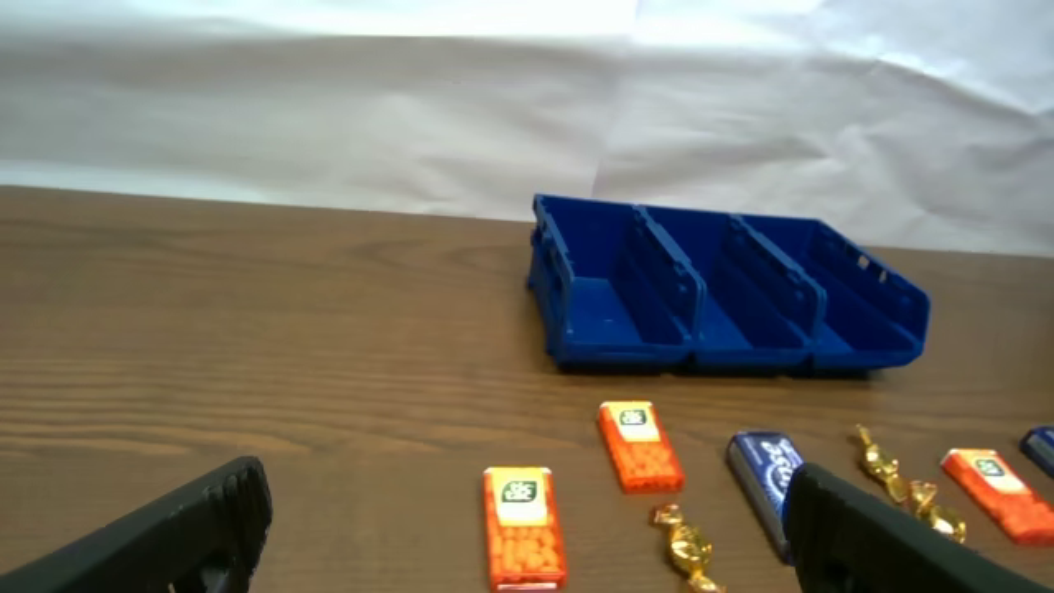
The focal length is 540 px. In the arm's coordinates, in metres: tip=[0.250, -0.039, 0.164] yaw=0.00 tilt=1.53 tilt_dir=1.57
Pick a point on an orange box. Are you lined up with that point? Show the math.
Orange box: pixel (634, 435)
Where the gripper would land if lowered straight down: below the picture
Error right in the picture ≈ 0.087 m
Error up in the picture ≈ 0.190 m
Picture right, in the arm's axes = (cos(yaw), sin(yaw)) = (cos(0.00), sin(0.00)) = (1.000, 0.000)
Picture up, in the arm's axes = (-sin(yaw), cos(yaw)) = (0.000, 1.000)
Move = error right × picture right + error up × picture up = 0.087 × (1.000, 0.000) + 0.190 × (0.000, 1.000) = (0.087, 0.190) m
New position = tip + move = (0.250, -0.039) + (0.087, 0.190) = (0.337, 0.151) m
Length of the move = √(0.087² + 0.190²) = 0.209 m
Lined up (within 0.02 m)? 0.209 ≥ 0.02, so no
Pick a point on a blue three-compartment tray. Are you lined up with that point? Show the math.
Blue three-compartment tray: pixel (676, 289)
Where the gripper would land if lowered straight down: below the picture
Error right in the picture ≈ 0.117 m
Error up in the picture ≈ 0.296 m
Picture right, in the arm's axes = (cos(yaw), sin(yaw)) = (cos(0.00), sin(0.00)) = (1.000, 0.000)
Picture up, in the arm's axes = (-sin(yaw), cos(yaw)) = (0.000, 1.000)
Move = error right × picture right + error up × picture up = 0.117 × (1.000, 0.000) + 0.296 × (0.000, 1.000) = (0.117, 0.296) m
New position = tip + move = (0.250, -0.039) + (0.117, 0.296) = (0.367, 0.257) m
Length of the move = √(0.117² + 0.296²) = 0.318 m
Lined up (within 0.02 m)? 0.318 ≥ 0.02, so no
